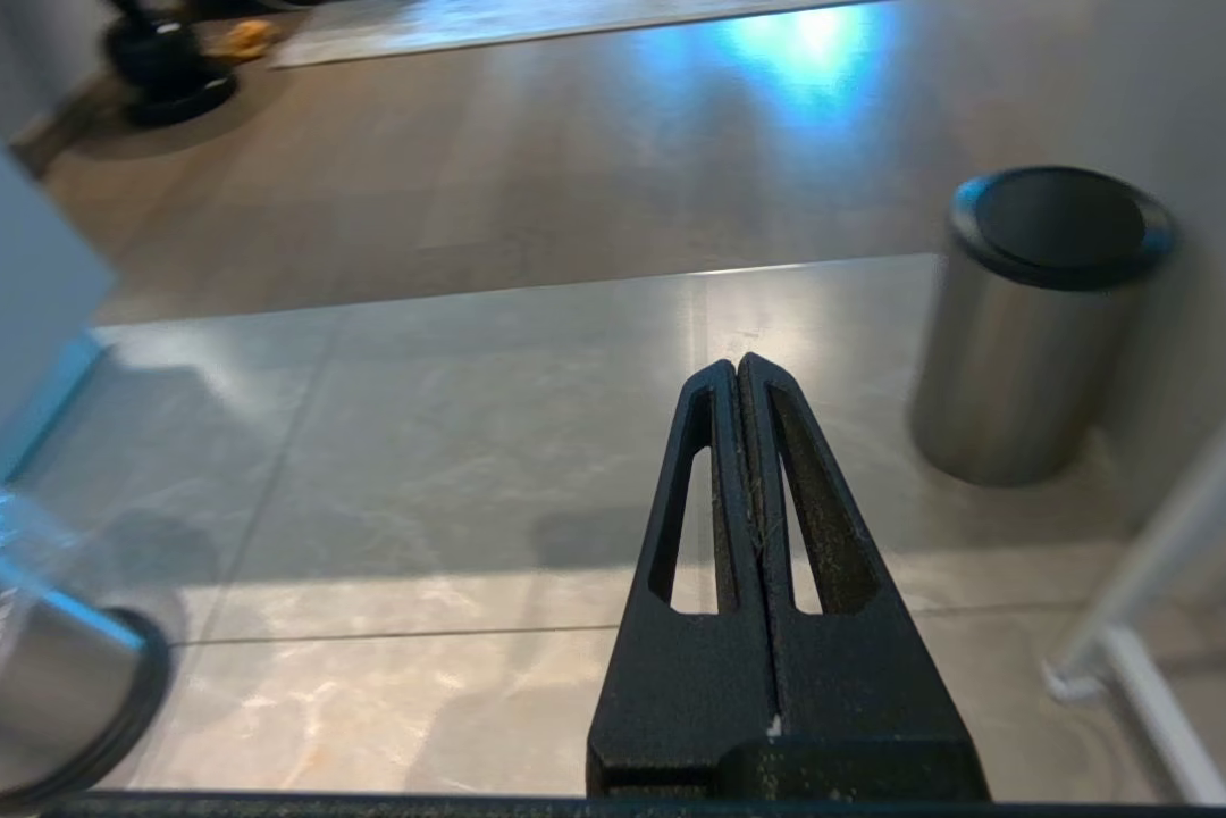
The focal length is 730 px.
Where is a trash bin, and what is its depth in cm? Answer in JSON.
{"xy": [1063, 234], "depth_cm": 67.2}
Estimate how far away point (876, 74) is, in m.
1.482
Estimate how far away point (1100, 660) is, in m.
0.619
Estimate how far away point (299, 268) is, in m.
1.252
